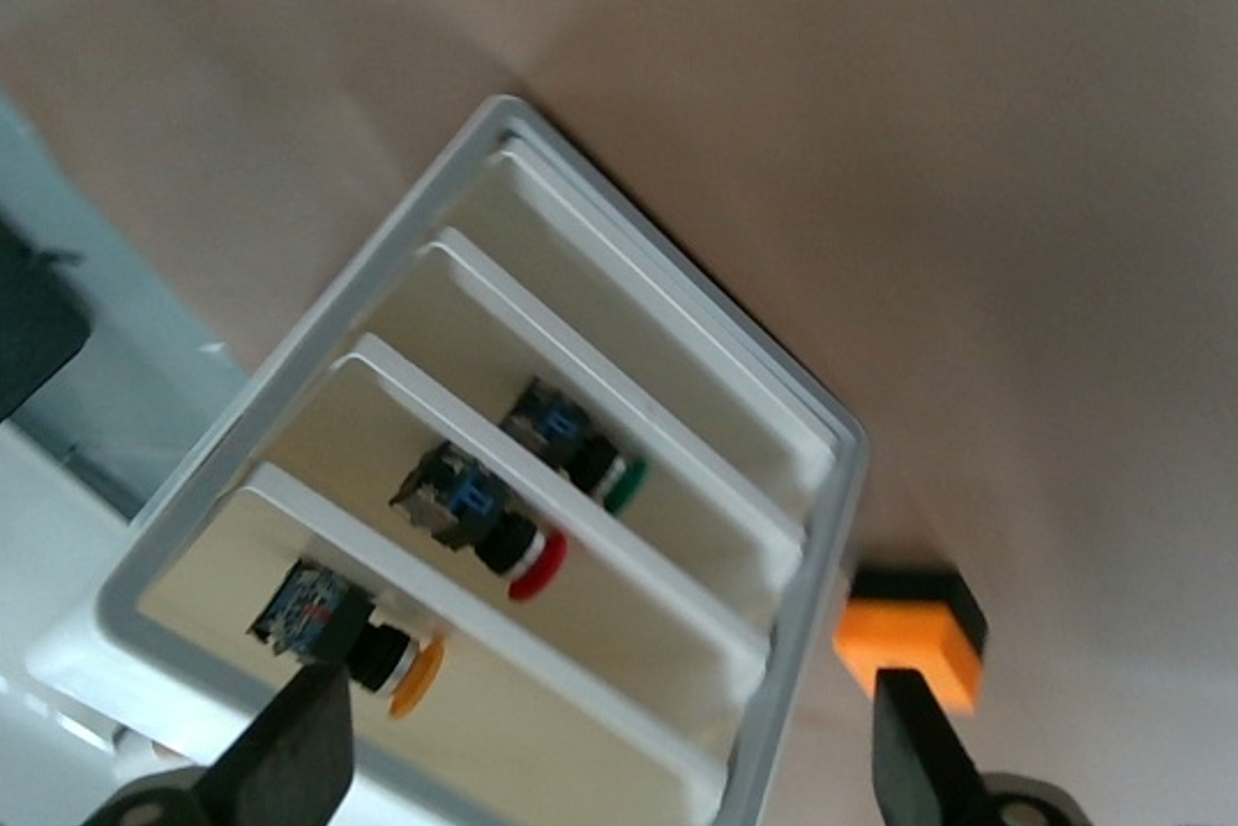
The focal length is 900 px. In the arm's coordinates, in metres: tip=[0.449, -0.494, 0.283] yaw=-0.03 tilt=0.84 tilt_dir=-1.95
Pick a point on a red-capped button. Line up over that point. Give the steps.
Red-capped button: at (478, 513)
Going straight down, the gripper lands at: (903, 2)
Offset right in the image ≈ -0.125 m
Offset up in the image ≈ -0.176 m
Image right, in the arm's axes = (cos(yaw), sin(yaw)) = (cos(-0.03), sin(-0.03)) = (1.000, -0.030)
Image up, in the arm's axes = (-sin(yaw), cos(yaw)) = (0.030, 1.000)
Move = offset right × image right + offset up × image up = -0.125 × (1.000, -0.030) + (-0.176) × (0.030, 1.000) = (-0.130, -0.172) m
New position = tip + move = (0.449, -0.494) + (-0.130, -0.172) = (0.319, -0.666) m
Length of the move = √((-0.130)² + (-0.172)²) = 0.216 m
Lined up before moving (within 0.02 m)? 0.216 ≥ 0.02, so no
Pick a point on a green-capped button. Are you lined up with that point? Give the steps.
Green-capped button: at (570, 446)
Going straight down, the gripper lands at: (903, 2)
Offset right in the image ≈ -0.113 m
Offset up in the image ≈ -0.205 m
Image right, in the arm's axes = (cos(yaw), sin(yaw)) = (cos(-0.03), sin(-0.03)) = (1.000, -0.030)
Image up, in the arm's axes = (-sin(yaw), cos(yaw)) = (0.030, 1.000)
Move = offset right × image right + offset up × image up = -0.113 × (1.000, -0.030) + (-0.205) × (0.030, 1.000) = (-0.119, -0.202) m
New position = tip + move = (0.449, -0.494) + (-0.119, -0.202) = (0.330, -0.696) m
Length of the move = √((-0.119)² + (-0.202)²) = 0.234 m
Lined up (within 0.02 m)? 0.234 ≥ 0.02, so no
